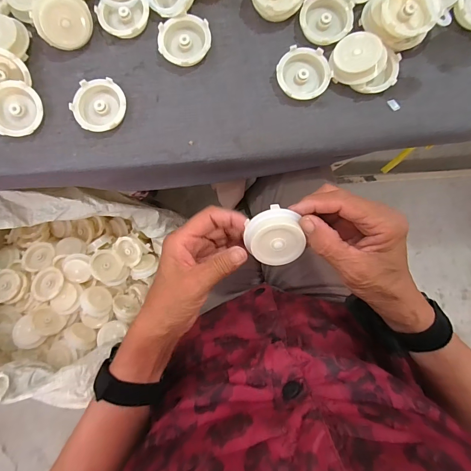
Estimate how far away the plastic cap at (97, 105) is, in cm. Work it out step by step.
Edge pixels: (68, 105), (126, 105)
Real size ≈ 6.5 cm
Size in pixels = 126 - 68 = 58 px
Focal length ≈ 320 px
Depth = focal length · real size / size in pixels = 320 · 6.5 / 58 = 35.9 cm
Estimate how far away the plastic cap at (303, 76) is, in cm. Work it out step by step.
Edge pixels: (275, 72), (331, 72)
Real size ≈ 6.3 cm
Size in pixels = 331 - 275 = 56 px
Depth = focal length · real size / size in pixels = 320 · 6.3 / 56 = 36.0 cm
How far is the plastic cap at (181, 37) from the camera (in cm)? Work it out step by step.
Edge pixels: (157, 40), (211, 40)
Real size ≈ 6.2 cm
Size in pixels = 211 - 157 = 54 px
Depth = focal length · real size / size in pixels = 320 · 6.2 / 54 = 36.7 cm
